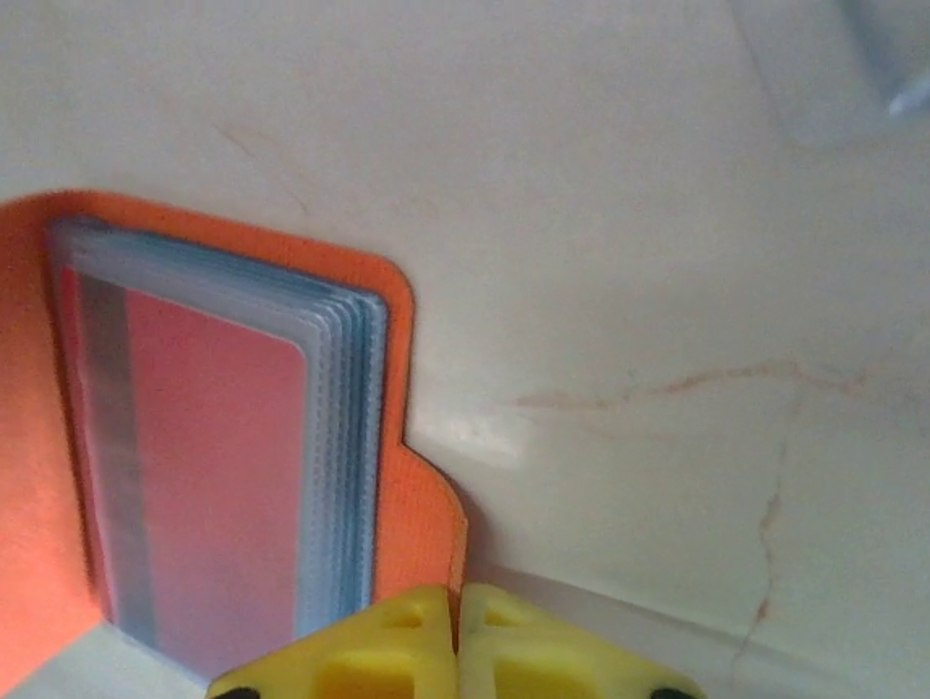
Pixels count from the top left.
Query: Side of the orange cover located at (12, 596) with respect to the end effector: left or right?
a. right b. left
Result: b
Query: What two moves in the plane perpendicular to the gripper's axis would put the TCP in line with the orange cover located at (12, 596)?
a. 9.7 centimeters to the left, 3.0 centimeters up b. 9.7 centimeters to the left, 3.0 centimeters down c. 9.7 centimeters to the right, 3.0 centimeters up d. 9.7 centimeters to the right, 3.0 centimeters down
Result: b
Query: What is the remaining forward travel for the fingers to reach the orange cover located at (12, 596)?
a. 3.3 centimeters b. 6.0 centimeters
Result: a
